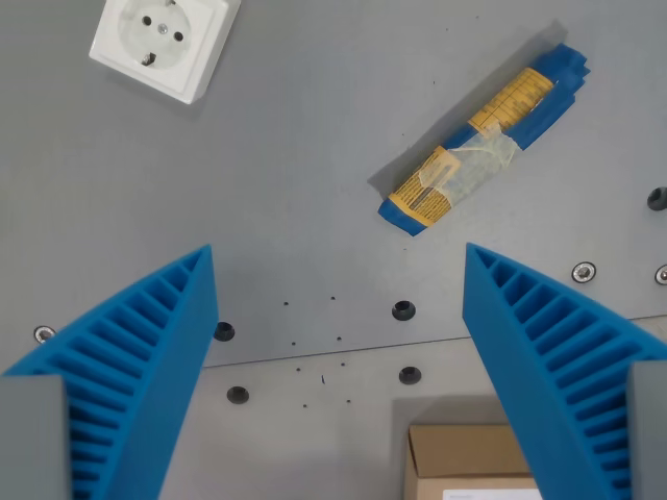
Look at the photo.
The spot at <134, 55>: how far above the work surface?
1.8in.
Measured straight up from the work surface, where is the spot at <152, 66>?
1.8in.
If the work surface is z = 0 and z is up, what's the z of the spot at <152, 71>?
1.9in.
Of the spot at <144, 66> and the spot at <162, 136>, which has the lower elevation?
The spot at <162, 136>.
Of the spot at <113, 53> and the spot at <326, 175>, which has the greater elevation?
The spot at <113, 53>.
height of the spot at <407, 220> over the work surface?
1.7in.
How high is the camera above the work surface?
16.4in.
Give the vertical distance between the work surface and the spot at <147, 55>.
1.8in.
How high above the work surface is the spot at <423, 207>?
1.8in.
